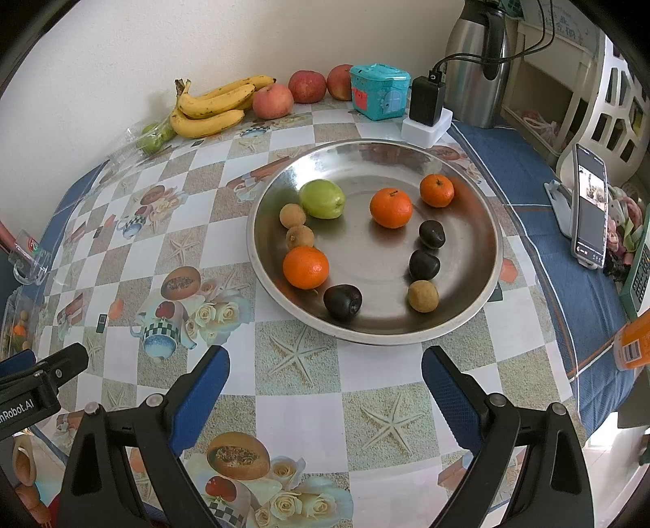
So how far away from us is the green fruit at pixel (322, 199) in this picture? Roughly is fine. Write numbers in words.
nine inches
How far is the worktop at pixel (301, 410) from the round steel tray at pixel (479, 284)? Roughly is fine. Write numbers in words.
seven inches
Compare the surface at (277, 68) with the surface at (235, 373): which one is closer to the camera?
the surface at (235, 373)
